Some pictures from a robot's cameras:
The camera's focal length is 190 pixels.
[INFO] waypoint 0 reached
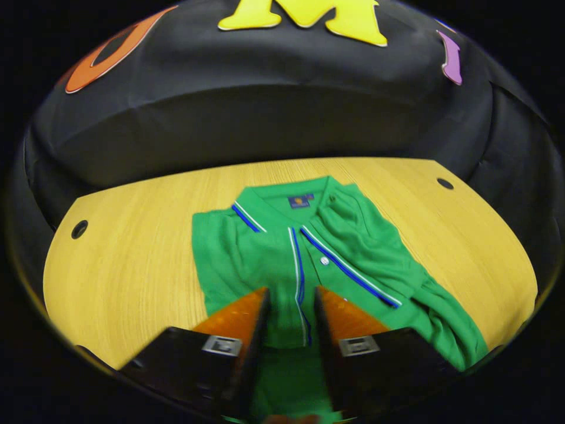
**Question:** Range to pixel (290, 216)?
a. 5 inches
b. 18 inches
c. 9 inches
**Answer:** c.

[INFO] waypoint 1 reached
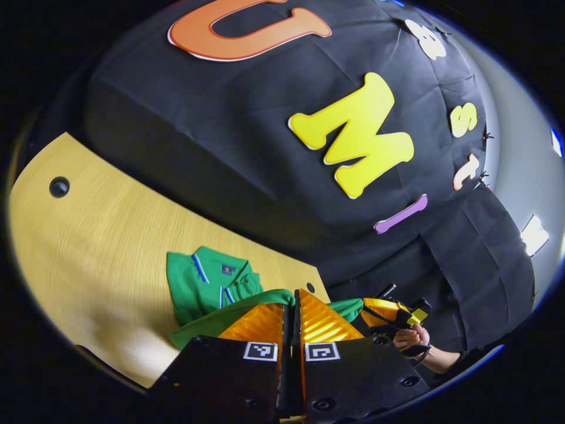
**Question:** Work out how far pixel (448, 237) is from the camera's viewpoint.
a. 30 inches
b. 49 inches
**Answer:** a.

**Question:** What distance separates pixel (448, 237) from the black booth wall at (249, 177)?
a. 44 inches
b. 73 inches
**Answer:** a.

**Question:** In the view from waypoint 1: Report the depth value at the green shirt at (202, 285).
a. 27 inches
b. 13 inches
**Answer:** b.

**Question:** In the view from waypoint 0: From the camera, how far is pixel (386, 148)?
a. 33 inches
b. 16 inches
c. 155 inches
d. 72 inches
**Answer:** b.

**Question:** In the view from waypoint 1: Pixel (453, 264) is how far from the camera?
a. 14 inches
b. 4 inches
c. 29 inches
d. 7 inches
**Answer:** c.

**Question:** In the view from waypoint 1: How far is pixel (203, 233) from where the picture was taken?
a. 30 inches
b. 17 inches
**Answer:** b.

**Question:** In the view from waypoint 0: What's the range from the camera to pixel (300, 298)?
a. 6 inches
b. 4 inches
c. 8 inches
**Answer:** a.

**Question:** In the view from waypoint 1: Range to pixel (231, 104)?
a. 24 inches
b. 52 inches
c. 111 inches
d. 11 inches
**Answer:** d.

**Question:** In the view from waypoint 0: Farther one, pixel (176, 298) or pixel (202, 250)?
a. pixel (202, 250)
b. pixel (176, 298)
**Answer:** a.

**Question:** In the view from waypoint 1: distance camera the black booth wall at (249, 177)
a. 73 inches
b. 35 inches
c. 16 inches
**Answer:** c.

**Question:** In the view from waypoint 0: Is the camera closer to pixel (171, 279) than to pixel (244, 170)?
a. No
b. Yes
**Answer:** b.

